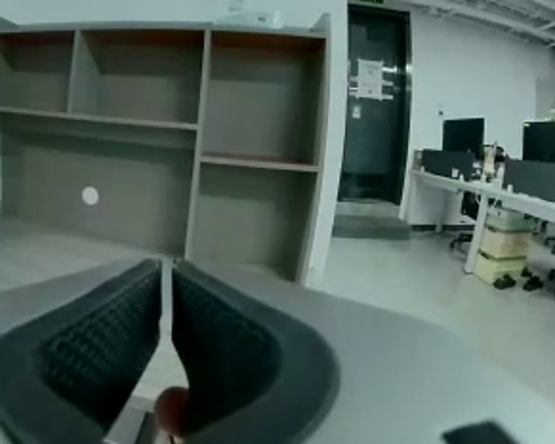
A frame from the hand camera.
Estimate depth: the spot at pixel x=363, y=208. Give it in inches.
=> I'd say 142.8 in.
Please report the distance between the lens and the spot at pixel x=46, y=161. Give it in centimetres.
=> I'd estimate 61.9 cm.
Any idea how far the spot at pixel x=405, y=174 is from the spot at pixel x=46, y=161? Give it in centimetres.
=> ~361.2 cm
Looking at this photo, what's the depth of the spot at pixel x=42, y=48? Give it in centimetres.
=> Roughly 50.5 cm from the viewpoint.
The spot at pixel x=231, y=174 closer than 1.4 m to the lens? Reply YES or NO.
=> YES
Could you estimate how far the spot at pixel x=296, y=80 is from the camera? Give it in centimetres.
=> 66.4 cm from the camera.
